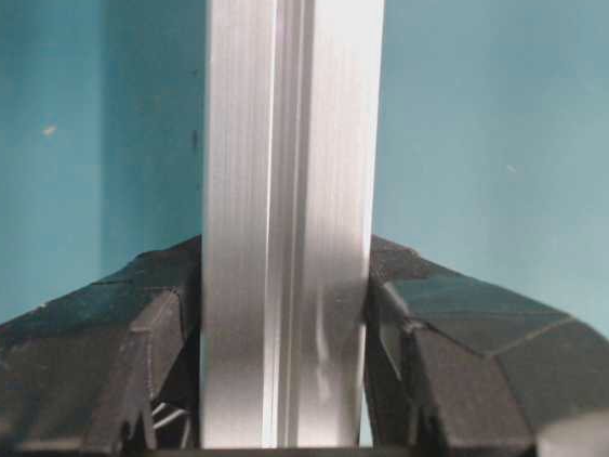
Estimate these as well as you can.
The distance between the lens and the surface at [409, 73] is 24 cm.
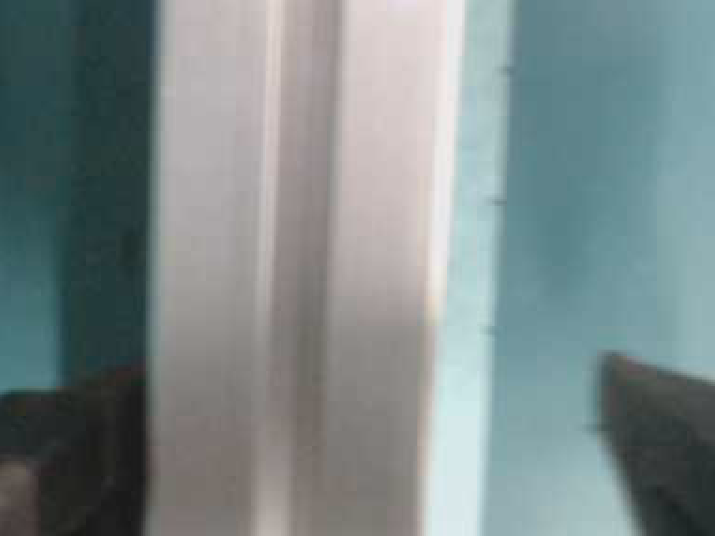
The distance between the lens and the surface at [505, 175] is 18 cm.
